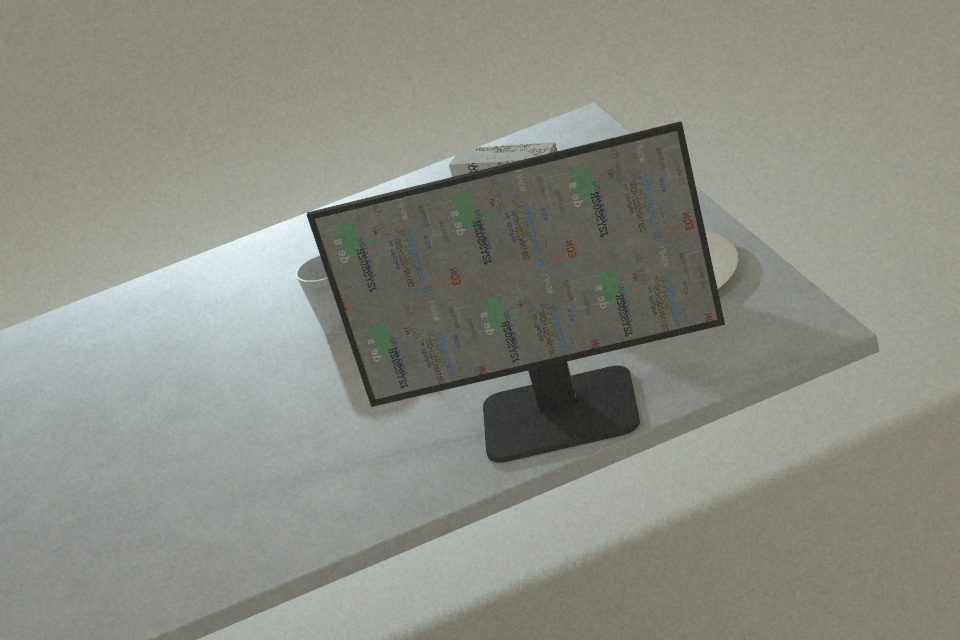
- depth of the monitor @ column 526, row 283: 8.2 ft
- pixel column 692, row 295 depth: 8.3 ft
- pixel column 142, row 439 depth: 9.3 ft
- closest to lens, pixel column 133, row 247 or pixel column 581, row 406: Pixel column 581, row 406
- camera-to-pixel column 420, row 259 distance: 8.1 ft
- camera range to pixel column 529, row 390: 8.8 ft
- pixel column 511, row 344 range from camera: 8.4 ft
